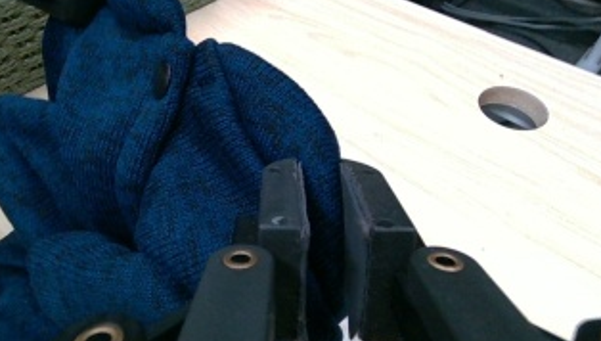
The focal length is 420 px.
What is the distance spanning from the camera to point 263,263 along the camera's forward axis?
2.59 inches

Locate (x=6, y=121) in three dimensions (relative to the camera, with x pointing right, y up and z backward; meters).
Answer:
(-0.103, 0.017, -0.139)

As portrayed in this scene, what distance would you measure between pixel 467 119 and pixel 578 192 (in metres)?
0.084

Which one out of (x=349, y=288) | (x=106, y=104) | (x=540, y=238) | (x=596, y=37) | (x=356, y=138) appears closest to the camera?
(x=349, y=288)

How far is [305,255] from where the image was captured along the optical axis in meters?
0.073

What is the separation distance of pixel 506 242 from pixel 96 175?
22.5 cm

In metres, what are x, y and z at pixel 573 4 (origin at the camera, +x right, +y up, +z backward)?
(1.111, 0.678, -1.741)

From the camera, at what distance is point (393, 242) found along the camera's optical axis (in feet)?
0.235

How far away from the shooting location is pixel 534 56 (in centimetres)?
36.7

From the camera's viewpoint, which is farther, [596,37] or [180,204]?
[596,37]

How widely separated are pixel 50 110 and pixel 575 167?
30.6cm

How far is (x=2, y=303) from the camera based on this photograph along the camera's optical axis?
0.176 m

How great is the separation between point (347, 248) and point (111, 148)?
6.6 centimetres

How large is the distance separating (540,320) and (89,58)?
0.786 feet

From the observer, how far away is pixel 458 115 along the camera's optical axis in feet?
1.036

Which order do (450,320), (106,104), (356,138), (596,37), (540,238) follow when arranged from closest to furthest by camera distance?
1. (450,320)
2. (106,104)
3. (540,238)
4. (356,138)
5. (596,37)

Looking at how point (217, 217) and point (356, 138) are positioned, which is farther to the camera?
point (356, 138)

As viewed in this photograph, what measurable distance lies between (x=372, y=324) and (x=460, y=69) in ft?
1.053

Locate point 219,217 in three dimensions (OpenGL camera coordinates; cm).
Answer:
(-1.9, -1.1, -9.8)

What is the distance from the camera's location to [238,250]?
0.069 metres

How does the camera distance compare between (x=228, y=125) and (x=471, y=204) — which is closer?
(x=228, y=125)

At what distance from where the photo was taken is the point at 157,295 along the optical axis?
94 millimetres

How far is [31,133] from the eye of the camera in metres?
0.135
